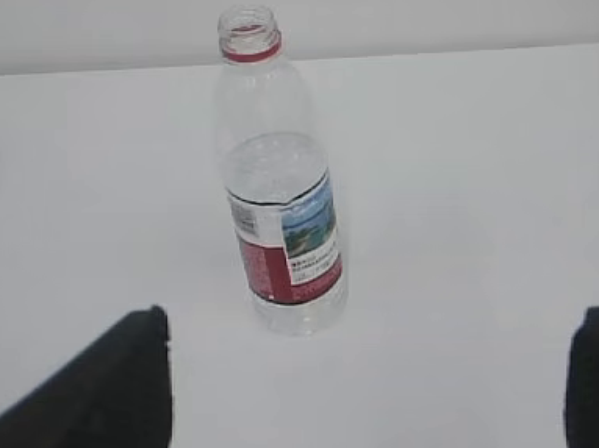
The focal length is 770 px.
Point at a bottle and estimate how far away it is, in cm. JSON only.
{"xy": [277, 175], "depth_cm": 40.9}
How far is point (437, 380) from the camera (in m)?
0.46
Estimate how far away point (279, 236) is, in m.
0.43
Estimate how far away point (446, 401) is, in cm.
44.7
